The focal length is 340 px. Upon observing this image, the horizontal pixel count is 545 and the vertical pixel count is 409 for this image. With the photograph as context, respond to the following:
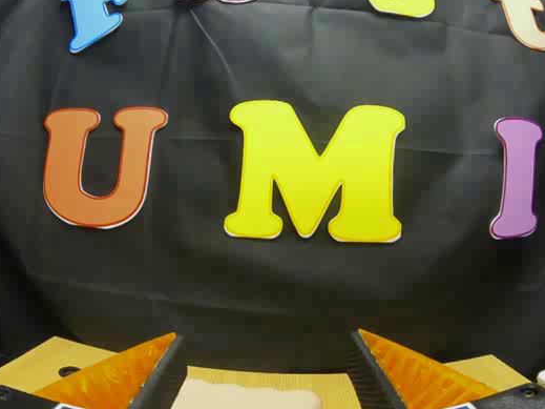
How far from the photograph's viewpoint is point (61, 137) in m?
0.622

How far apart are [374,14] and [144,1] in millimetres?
546

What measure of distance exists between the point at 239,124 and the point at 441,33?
537mm

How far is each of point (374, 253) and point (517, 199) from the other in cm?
36.5

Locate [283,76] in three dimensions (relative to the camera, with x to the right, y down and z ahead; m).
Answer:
(0.020, -0.290, 0.620)

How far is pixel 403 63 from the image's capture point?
2.021 feet

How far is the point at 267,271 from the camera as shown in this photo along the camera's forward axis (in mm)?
626

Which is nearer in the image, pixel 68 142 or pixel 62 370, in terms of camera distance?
pixel 62 370

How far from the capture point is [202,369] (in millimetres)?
603

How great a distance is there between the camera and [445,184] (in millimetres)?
613

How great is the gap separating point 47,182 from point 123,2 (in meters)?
0.524

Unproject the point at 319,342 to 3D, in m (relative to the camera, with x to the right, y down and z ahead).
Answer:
(0.098, 0.328, 0.640)

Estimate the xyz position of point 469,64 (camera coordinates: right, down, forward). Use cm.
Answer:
(45.3, -36.0, 60.3)

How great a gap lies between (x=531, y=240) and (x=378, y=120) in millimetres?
498

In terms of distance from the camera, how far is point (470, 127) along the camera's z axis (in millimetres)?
605

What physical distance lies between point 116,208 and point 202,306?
28.5 centimetres

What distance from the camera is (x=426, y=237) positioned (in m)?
0.619

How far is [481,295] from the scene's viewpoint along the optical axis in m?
0.626

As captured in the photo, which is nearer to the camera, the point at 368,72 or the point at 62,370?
the point at 62,370

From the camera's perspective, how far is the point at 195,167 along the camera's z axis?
2.056ft

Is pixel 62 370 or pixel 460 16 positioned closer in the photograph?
pixel 62 370
